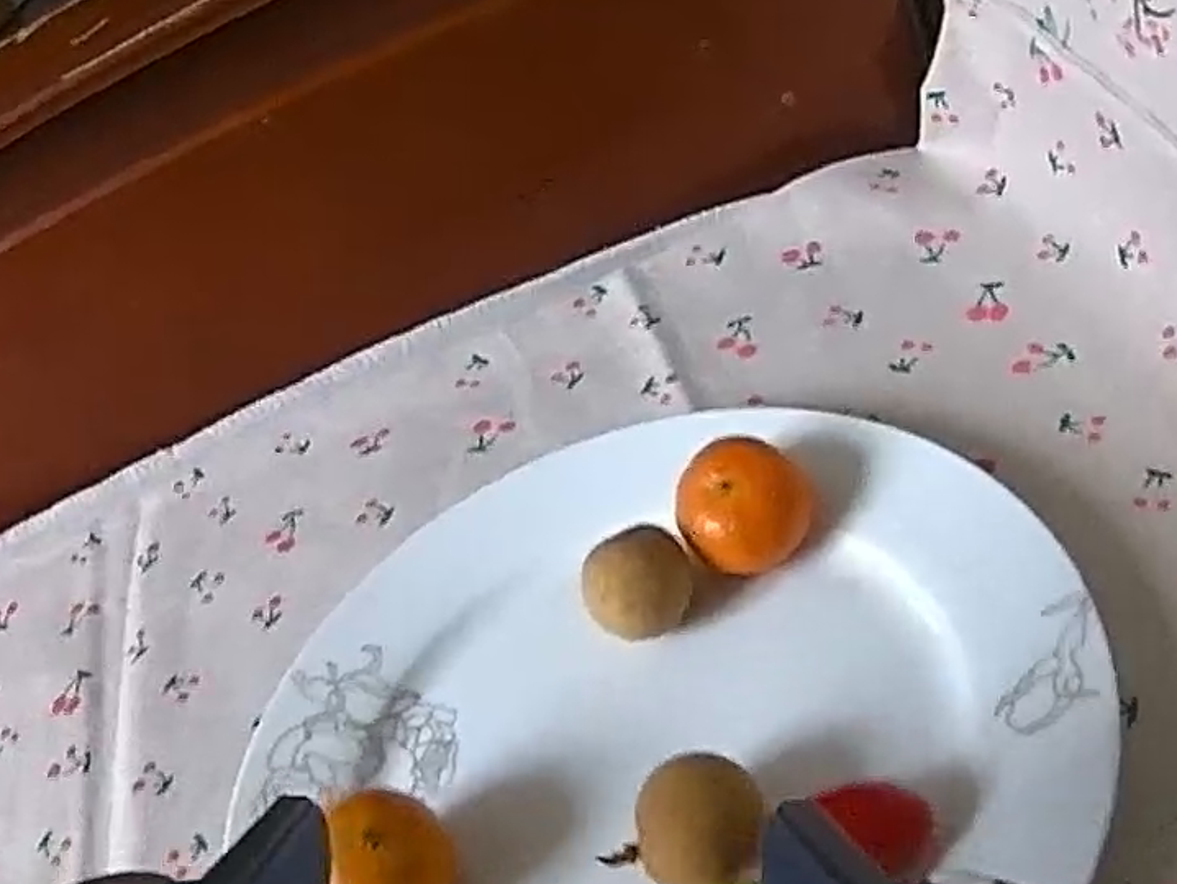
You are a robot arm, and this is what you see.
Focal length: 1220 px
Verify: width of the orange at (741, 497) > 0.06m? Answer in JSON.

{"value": false}

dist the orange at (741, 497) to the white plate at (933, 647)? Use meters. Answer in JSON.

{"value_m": 0.057}

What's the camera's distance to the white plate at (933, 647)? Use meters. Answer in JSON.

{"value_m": 0.262}

